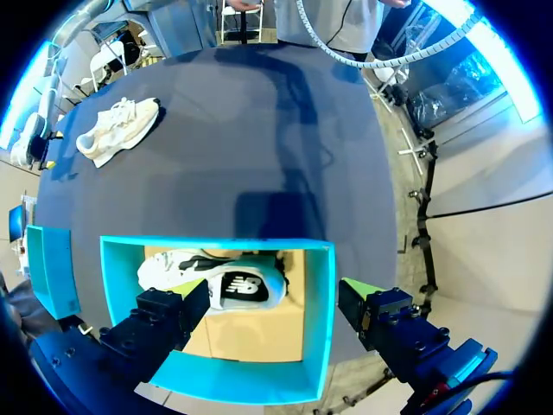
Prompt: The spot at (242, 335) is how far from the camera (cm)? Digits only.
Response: 32.2

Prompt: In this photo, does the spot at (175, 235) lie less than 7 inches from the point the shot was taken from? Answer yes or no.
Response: No.

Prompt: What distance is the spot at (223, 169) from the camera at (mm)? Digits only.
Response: 369

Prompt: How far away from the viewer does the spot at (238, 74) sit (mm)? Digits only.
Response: 406

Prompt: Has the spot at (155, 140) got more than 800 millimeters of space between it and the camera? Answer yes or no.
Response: No.

